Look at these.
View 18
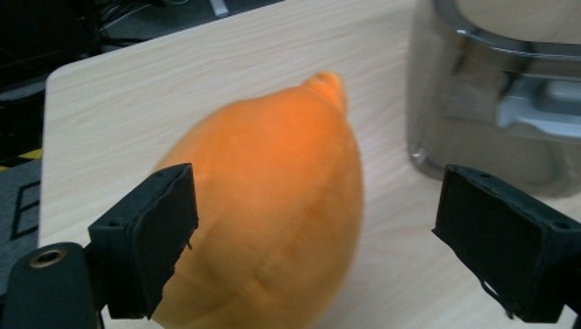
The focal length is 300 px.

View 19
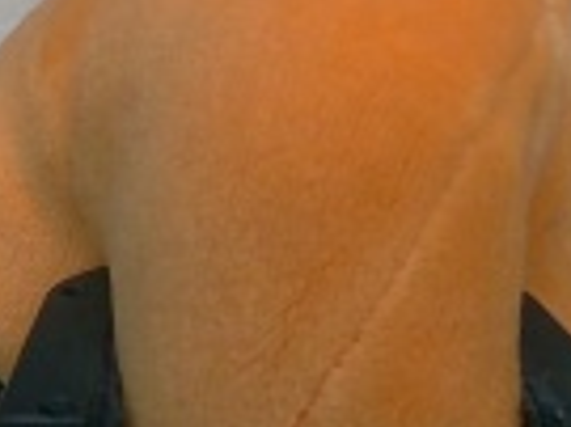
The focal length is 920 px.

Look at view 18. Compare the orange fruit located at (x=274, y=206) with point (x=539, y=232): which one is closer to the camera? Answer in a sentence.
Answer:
In the comparison between the orange fruit located at (x=274, y=206) and point (x=539, y=232), the closer to the camera is point (x=539, y=232).
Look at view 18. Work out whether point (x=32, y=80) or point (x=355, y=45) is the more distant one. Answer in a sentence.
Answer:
Given point (x=32, y=80) and point (x=355, y=45), the farther one from the lens is point (x=32, y=80).
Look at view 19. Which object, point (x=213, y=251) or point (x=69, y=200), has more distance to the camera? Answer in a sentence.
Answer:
Of point (x=213, y=251) and point (x=69, y=200), the one farther from the camera is point (x=69, y=200).
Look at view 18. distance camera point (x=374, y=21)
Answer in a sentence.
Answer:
Point (x=374, y=21) appears at a camera distance of 373 mm.
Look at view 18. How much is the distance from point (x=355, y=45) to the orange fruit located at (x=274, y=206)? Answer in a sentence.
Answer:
Measured in 3D, the distance from point (x=355, y=45) to the orange fruit located at (x=274, y=206) is 294 mm.
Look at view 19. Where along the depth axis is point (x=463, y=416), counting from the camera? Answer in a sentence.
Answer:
The camera's distance to point (x=463, y=416) comes out to 79 mm.
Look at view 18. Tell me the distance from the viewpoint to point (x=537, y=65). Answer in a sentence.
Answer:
Point (x=537, y=65) has a depth from the camera of 130 mm.
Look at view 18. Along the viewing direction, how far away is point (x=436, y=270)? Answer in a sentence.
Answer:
The camera depth at point (x=436, y=270) is 200 mm.
